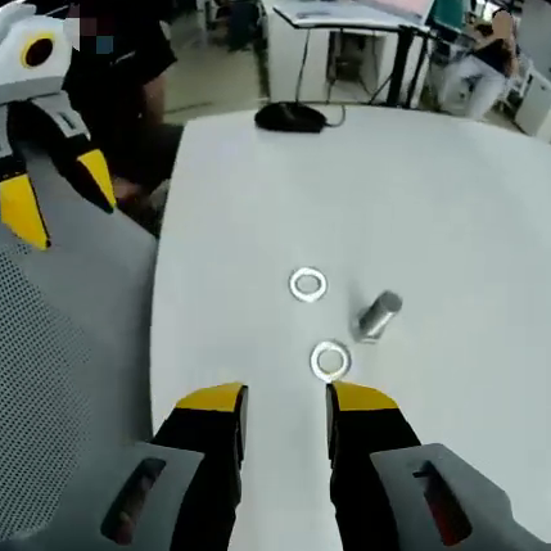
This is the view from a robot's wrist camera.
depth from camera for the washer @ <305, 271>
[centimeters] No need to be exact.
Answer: Relative to the camera, the washer @ <305, 271> sits at a depth of 27 centimeters.
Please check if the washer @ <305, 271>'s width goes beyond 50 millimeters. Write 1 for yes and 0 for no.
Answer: 0
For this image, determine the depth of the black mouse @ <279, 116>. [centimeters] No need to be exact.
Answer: The black mouse @ <279, 116> lies at roughly 37 centimeters from the camera.
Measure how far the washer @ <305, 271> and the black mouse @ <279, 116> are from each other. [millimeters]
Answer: The distance separating the washer @ <305, 271> and the black mouse @ <279, 116> is roughly 256 millimeters.
